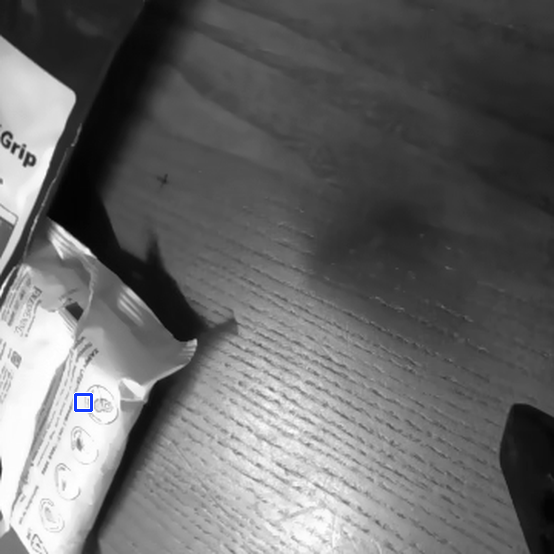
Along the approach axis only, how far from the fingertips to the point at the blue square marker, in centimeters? The point at the blue square marker is 5.5 cm ahead.
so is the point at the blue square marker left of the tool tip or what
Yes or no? Yes
